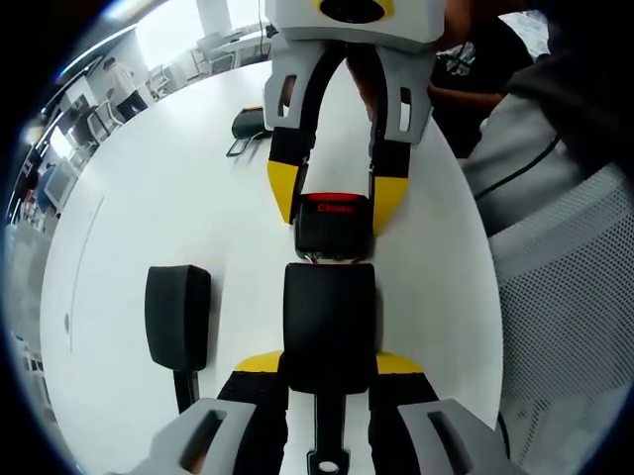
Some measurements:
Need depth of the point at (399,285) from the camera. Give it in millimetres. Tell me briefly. Along the camera's viewing axis, the point at (399,285) is 142mm out.
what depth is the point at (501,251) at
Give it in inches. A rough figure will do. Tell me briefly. Seen from the camera, the point at (501,251) lies at a depth of 6in.
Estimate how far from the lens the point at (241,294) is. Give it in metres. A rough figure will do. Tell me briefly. The point at (241,294) is at a depth of 0.14m.
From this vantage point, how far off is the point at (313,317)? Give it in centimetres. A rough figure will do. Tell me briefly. In camera coordinates, the point at (313,317) has a depth of 10cm.
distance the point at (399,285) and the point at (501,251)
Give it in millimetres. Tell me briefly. Measured point to point, the point at (399,285) and the point at (501,251) are 117mm apart.
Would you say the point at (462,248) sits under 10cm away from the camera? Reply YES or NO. NO
